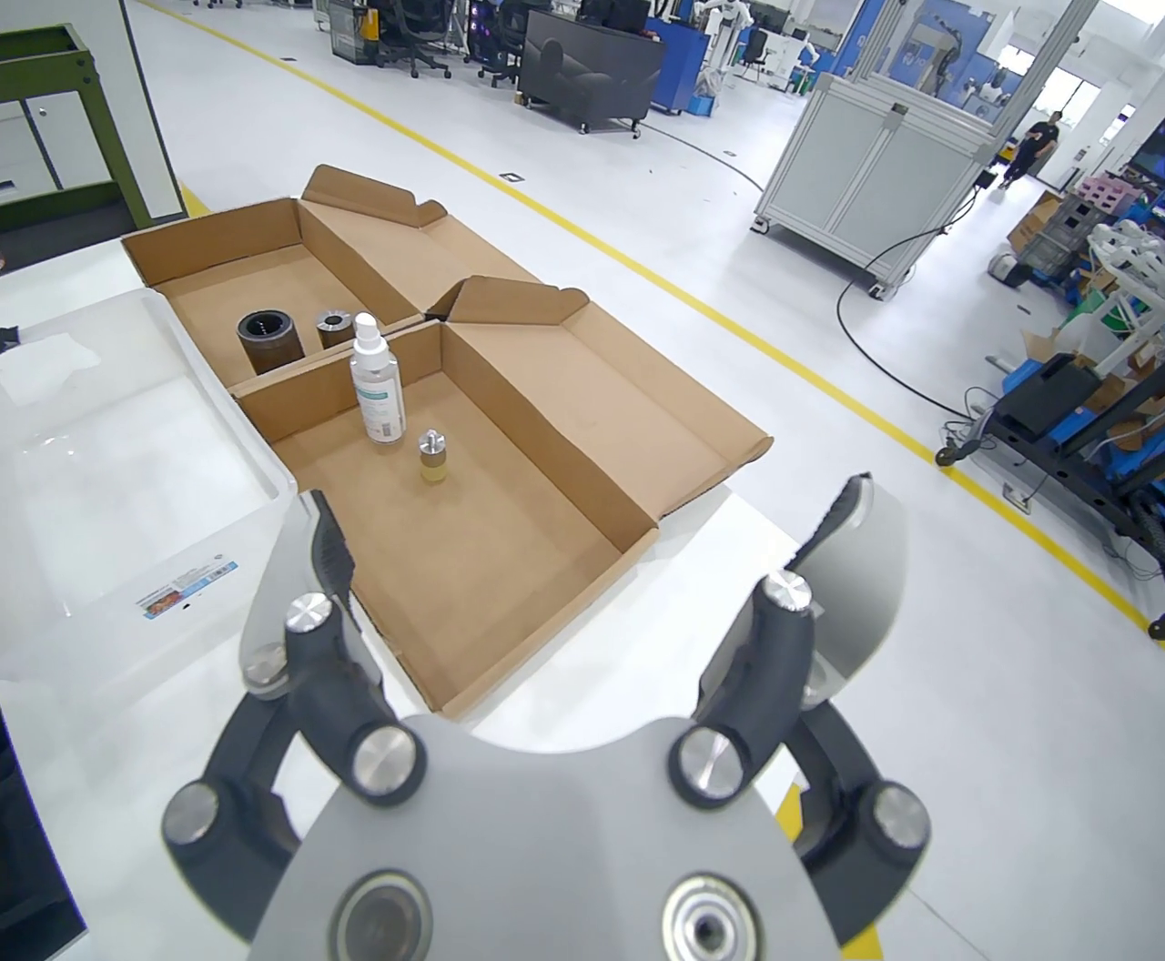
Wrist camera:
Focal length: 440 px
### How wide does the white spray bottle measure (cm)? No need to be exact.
4cm

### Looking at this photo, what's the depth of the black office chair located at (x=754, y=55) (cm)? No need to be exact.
626cm

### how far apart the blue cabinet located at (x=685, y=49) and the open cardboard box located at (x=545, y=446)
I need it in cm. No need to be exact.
514cm

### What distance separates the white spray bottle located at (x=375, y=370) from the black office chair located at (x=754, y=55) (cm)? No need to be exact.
913cm

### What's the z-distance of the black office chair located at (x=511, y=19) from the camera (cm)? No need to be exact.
339cm

